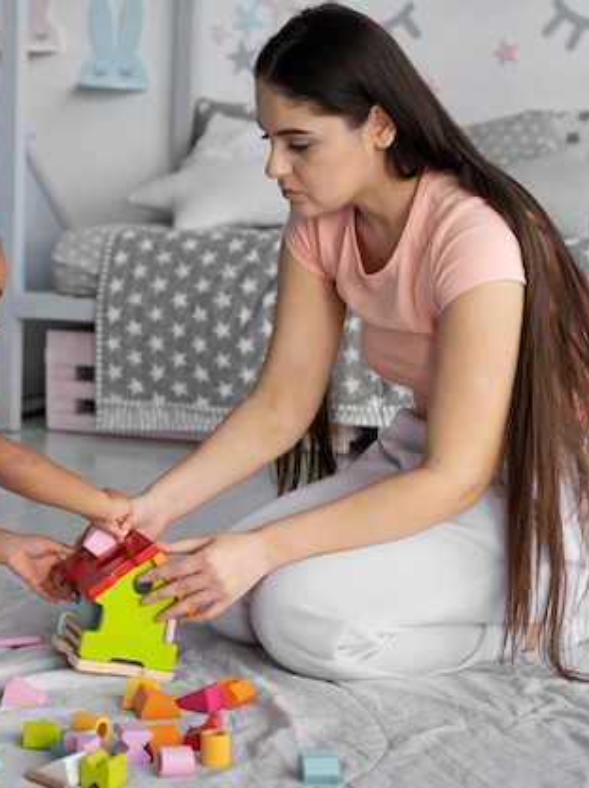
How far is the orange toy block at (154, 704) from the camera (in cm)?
154.8
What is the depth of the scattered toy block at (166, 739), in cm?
145.8
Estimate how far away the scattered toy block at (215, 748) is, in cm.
141.2
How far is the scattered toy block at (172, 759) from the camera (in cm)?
139.0
